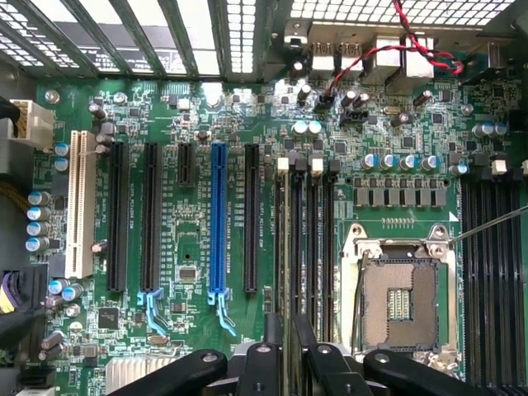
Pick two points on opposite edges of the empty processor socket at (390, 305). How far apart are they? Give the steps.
Physical size ≈ 4.8 cm
Opposite edges: (365, 305), (436, 305)
Size in the image = 436 − 365 = 71 px
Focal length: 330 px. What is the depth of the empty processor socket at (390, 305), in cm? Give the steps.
Depth = focal length × physical size / size in the image = 330 × 4.8 / 71 = 22.3 cm
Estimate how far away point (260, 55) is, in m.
0.180
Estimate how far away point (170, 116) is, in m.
0.209
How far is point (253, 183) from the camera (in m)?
0.205
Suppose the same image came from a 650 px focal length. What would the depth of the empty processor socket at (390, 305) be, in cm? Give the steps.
Depth = focal length × physical size / size in the image = 650 × 4.8 / 71 = 43.9 cm
